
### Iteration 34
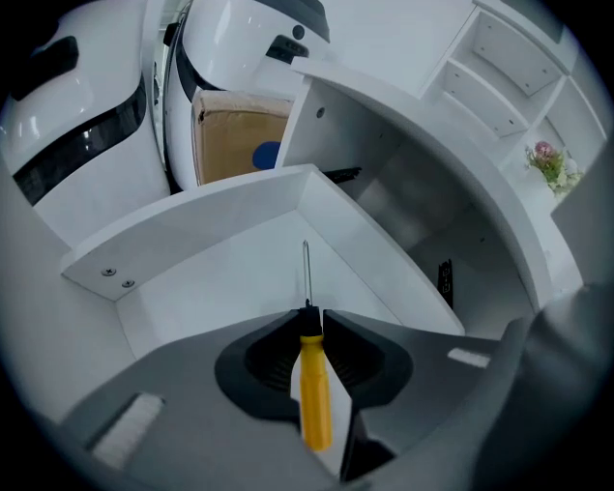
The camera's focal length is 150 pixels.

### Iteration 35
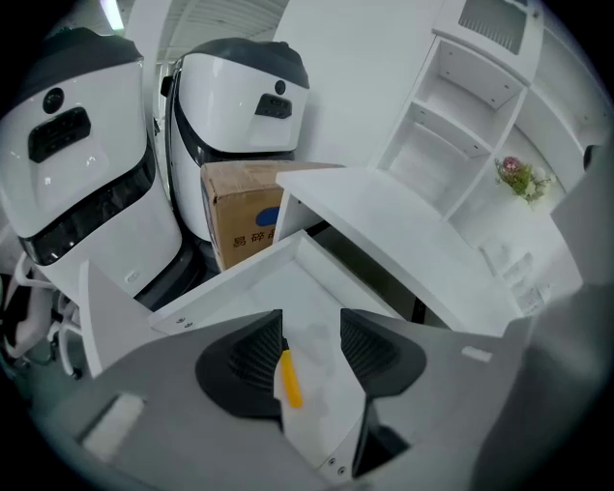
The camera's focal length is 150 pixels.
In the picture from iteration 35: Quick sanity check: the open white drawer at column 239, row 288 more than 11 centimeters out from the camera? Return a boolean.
true
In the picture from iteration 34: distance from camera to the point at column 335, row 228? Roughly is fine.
roughly 21 centimeters
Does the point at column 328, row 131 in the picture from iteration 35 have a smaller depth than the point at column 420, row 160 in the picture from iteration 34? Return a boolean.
false
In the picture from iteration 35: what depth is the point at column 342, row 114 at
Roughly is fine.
roughly 55 centimeters
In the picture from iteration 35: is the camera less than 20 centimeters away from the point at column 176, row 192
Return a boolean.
false
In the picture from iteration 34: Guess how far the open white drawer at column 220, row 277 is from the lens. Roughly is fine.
roughly 15 centimeters
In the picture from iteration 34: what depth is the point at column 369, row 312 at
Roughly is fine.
roughly 19 centimeters
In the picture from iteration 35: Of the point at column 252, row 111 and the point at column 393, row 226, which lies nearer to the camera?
the point at column 393, row 226
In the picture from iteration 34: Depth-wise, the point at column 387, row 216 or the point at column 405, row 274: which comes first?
the point at column 405, row 274
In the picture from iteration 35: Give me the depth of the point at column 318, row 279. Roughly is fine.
roughly 31 centimeters
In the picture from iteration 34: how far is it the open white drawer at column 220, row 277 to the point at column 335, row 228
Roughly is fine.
roughly 16 centimeters
